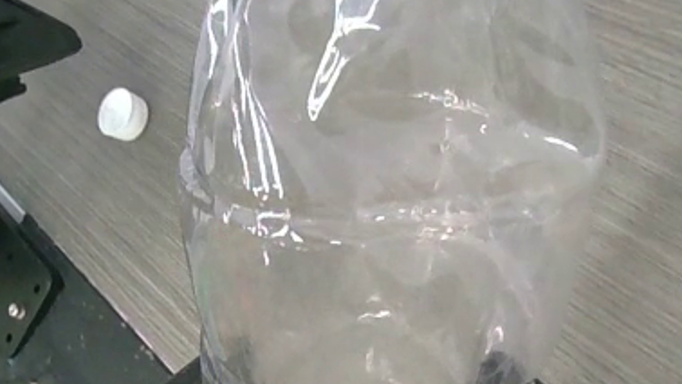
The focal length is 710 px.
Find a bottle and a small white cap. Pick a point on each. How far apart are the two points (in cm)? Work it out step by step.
Bottle: at (396, 148), depth ≈ 12.5 cm
Small white cap: at (123, 116), depth ≈ 43.8 cm
Difference in the image plane ≈ 17.9 cm
Depth difference = 43.8 − 12.5 = 31.3 cm
Straight-line distance = √(difference in the image plane² + depth difference²) = √(17.9² + 31.3²) = 36.1 cm
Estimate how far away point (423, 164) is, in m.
0.126
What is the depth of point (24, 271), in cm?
46.9
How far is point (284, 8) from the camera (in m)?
0.130
